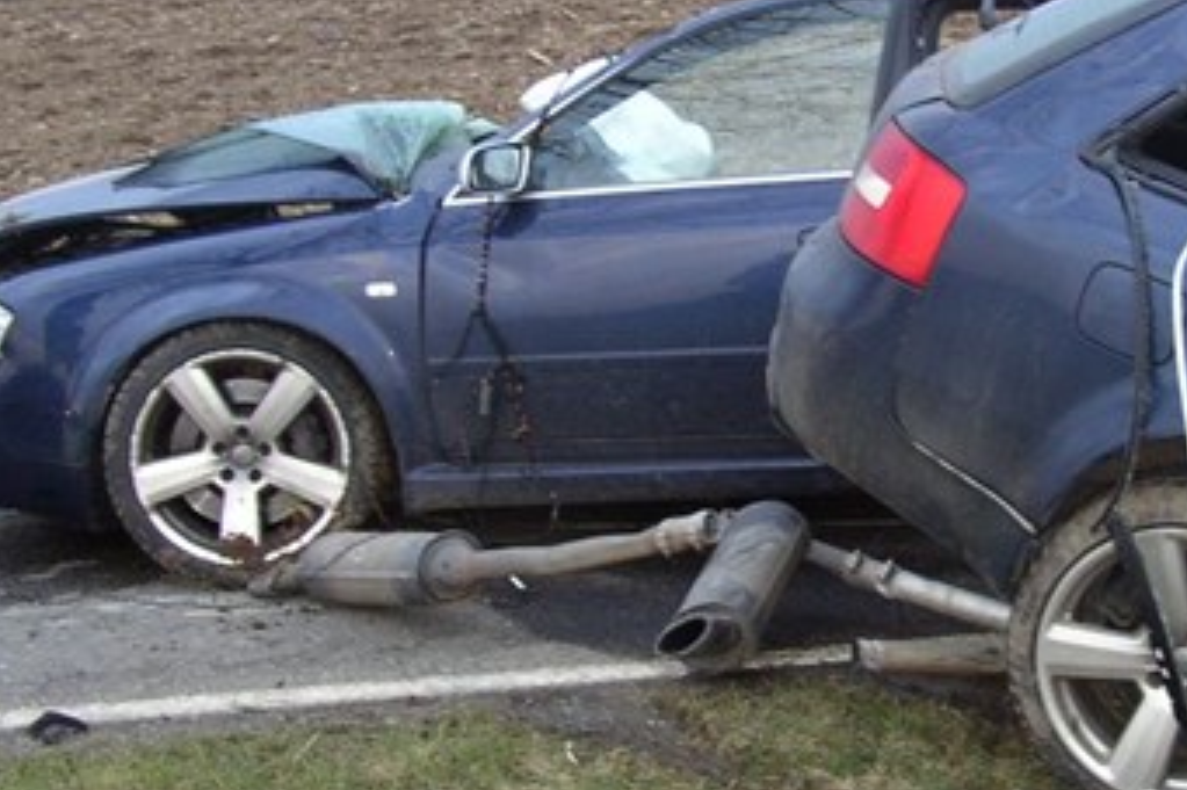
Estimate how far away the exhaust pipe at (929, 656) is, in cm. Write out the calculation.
Edges: (853, 653), (1004, 653)
Physical size ≈ 33.6 cm
Size in the image = 1004 - 853 = 151 px
Focal length ≈ 2370 px
Distance from the camera = focal length × physical size / size in the image = 2370 × 33.6 / 151 = 527.4 cm
